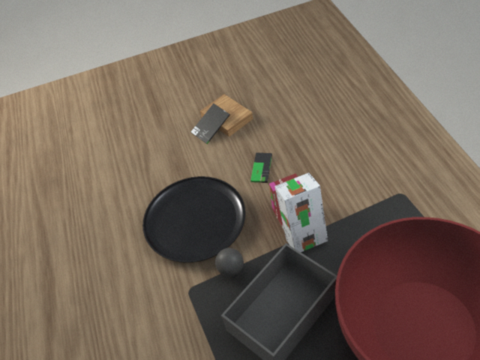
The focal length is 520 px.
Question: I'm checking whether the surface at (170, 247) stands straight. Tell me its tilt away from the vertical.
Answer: roughly 89°

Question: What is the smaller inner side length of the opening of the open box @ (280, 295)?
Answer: roughly 85 mm

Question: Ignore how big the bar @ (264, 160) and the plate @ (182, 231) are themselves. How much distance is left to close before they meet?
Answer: roughly 35 mm

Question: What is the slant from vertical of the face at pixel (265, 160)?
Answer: roughly 89°

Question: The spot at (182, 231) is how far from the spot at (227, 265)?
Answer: roughly 126 mm

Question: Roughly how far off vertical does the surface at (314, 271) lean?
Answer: roughly 0°

